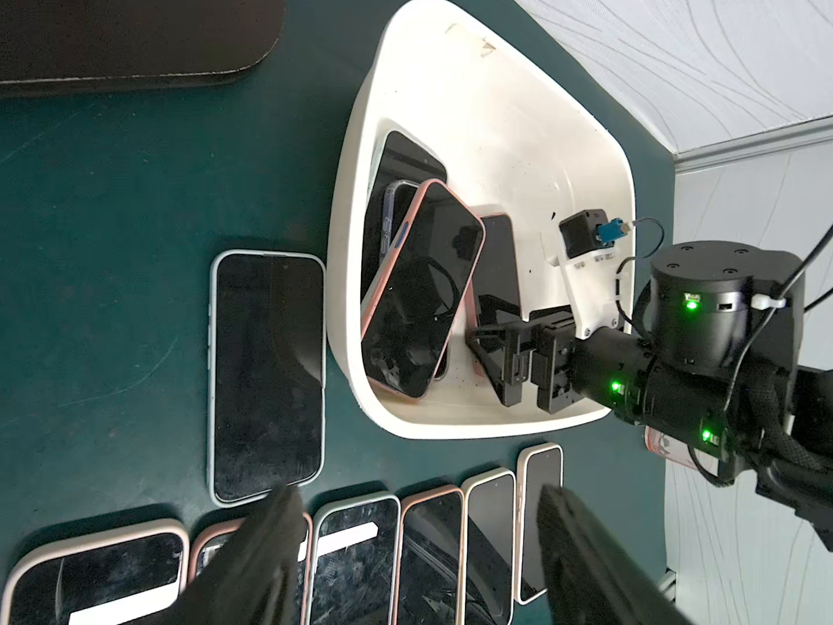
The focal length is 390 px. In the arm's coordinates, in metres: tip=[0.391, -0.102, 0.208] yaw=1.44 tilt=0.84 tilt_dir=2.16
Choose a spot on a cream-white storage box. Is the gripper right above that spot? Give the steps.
Cream-white storage box: at (474, 132)
Where the gripper would land: (422, 510)
Offset right in the image ≈ 0.215 m
Offset up in the image ≈ 0.205 m
Image right, in the arm's axes = (cos(yaw), sin(yaw)) = (cos(1.44), sin(1.44)) = (0.130, 0.991)
Image up, in the arm's axes = (-sin(yaw), cos(yaw)) = (-0.991, 0.130)
Move = offset right × image right + offset up × image up = 0.215 × (0.130, 0.991) + 0.205 × (-0.991, 0.130) = (-0.175, 0.240) m
Target = tip + move = (0.391, -0.102) + (-0.175, 0.240) = (0.216, 0.138) m
Distance to move = √((-0.175)² + 0.240²) = 0.297 m
Lined up (within 0.02 m)? 0.297 ≥ 0.02, so no
